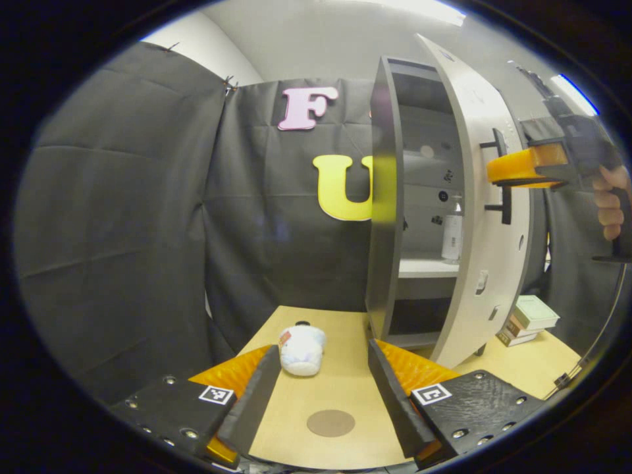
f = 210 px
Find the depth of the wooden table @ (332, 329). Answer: Somewhere near 28.0 in.
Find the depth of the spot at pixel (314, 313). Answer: Somewhere near 34.0 in.
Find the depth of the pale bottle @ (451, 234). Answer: Somewhere near 18.7 in.
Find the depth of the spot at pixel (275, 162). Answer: Somewhere near 34.6 in.
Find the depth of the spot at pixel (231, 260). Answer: Somewhere near 35.5 in.
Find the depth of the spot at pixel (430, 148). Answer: Somewhere near 25.9 in.
